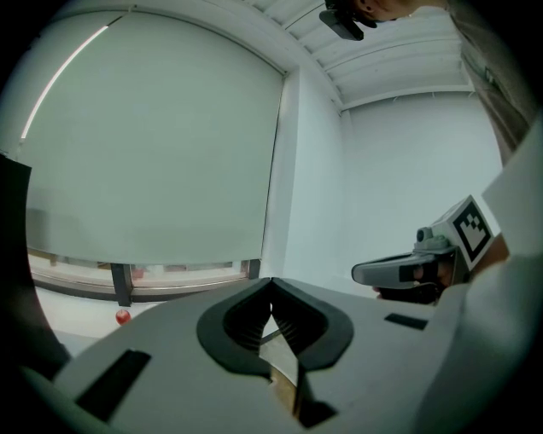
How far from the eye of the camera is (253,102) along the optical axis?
0.779 meters

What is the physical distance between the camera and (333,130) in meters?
1.254

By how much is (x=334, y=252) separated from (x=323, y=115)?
1.503m

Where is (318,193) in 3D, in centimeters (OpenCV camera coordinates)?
(39.4, -19.3, 102.9)

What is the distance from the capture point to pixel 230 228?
0.757 metres

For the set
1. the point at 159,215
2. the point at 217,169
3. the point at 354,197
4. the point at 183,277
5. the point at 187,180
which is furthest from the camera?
the point at 354,197

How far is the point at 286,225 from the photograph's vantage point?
32.25 inches

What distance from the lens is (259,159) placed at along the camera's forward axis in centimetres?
86.4

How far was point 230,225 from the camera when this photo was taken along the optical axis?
0.758 meters

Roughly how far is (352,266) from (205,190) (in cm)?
166.2

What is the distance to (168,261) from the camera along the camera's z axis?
1.739 feet

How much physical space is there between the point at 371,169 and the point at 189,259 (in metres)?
1.931

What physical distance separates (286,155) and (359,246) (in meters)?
1.292

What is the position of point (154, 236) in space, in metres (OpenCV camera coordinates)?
(-0.555, 0.094, 0.490)

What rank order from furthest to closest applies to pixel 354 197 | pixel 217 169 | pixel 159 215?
pixel 354 197
pixel 217 169
pixel 159 215

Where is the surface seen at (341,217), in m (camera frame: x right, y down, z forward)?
(0.839, 0.000, 1.425)

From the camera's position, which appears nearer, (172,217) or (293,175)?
(172,217)

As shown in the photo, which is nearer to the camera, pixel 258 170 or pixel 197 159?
pixel 197 159

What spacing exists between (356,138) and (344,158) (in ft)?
1.089

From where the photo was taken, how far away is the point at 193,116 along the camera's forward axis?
0.545m

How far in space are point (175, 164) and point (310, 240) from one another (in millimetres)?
1006

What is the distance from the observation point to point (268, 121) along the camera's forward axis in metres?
0.889
